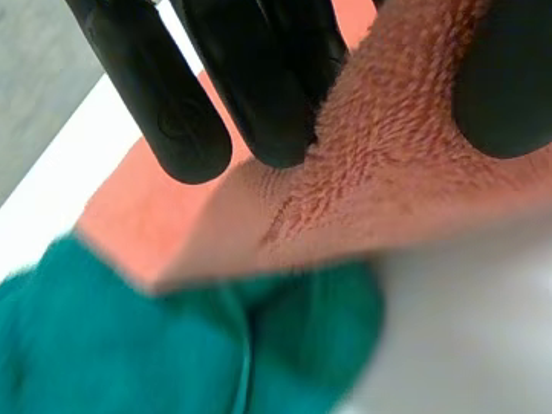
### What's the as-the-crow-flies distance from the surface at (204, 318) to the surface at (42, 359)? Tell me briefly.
Best guess: 8.7 centimetres.

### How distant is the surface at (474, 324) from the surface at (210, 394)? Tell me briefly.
Somewhere around 10.6 centimetres.

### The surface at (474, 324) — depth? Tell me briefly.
It's roughly 19.7 centimetres from the lens.

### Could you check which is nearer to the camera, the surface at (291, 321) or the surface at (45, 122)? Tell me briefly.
Pretty sure it's the surface at (291, 321).

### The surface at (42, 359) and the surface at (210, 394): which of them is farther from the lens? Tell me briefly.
Probably the surface at (42, 359).

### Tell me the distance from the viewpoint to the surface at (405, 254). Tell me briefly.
Roughly 22.8 centimetres from the viewpoint.

